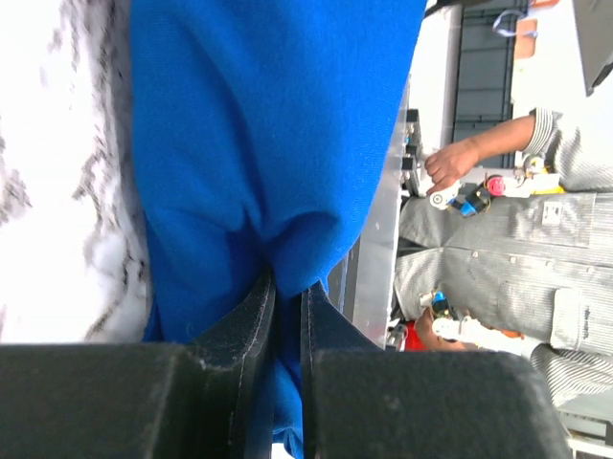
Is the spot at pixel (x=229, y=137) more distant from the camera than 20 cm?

no

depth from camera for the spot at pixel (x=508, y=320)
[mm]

1039 mm

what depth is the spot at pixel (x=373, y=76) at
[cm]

9.9 cm

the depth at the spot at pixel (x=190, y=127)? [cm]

10.4 cm

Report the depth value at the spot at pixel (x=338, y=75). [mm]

96 mm

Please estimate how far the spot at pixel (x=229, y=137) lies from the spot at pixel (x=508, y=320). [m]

1.132 m

